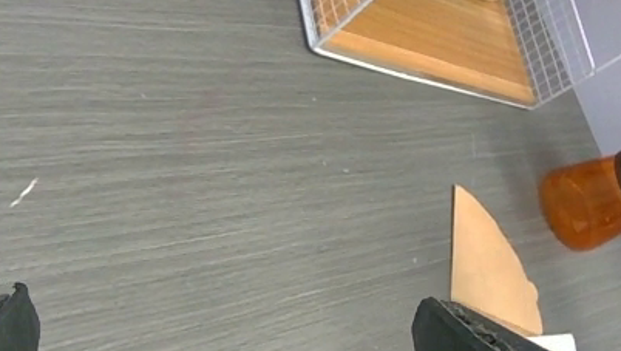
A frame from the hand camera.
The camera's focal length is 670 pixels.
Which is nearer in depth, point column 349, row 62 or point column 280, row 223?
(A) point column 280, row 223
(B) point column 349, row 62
A
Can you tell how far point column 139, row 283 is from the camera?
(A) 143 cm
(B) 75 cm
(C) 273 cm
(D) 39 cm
D
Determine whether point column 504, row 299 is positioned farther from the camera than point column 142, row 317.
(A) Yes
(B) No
A
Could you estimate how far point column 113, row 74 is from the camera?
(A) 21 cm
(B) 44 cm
B
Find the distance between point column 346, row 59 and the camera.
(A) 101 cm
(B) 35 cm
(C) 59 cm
C
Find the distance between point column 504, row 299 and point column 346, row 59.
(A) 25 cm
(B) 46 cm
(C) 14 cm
A
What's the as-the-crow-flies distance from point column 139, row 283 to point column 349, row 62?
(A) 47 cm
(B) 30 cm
B
